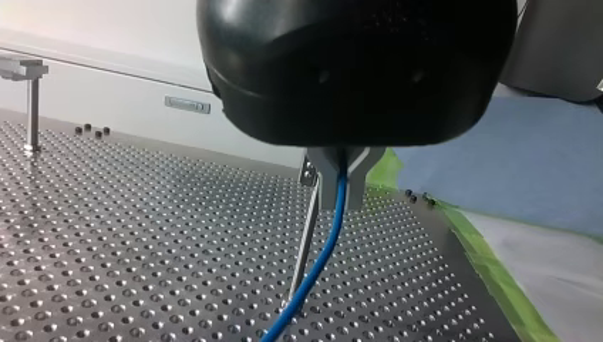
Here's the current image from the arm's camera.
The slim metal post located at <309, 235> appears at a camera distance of 0.323 metres.
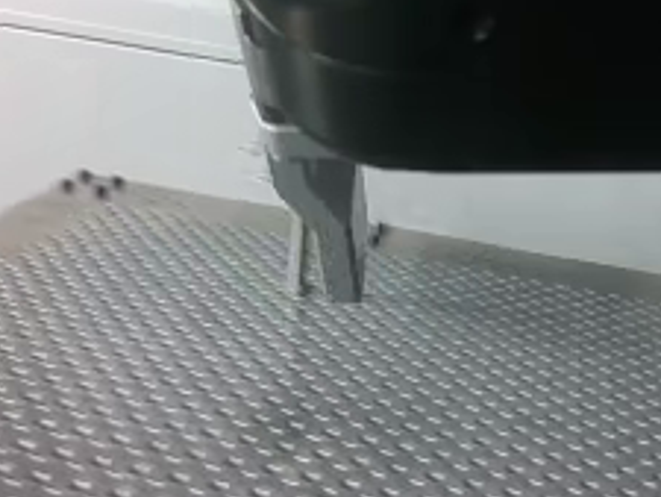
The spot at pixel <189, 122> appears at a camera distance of 1.327 metres.
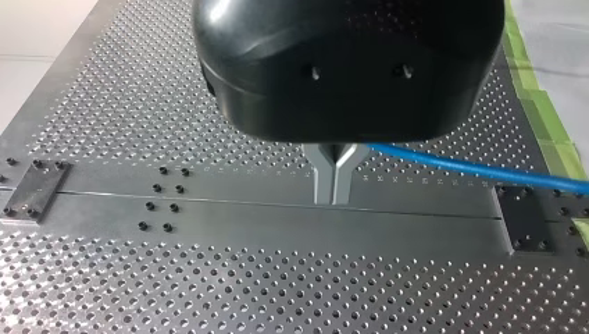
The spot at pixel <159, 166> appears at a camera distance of 0.585 metres.
